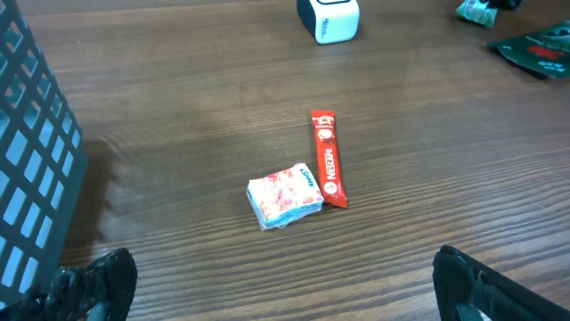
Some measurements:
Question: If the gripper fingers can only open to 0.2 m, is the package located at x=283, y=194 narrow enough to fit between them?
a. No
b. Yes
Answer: b

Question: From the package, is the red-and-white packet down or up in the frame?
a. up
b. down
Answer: a

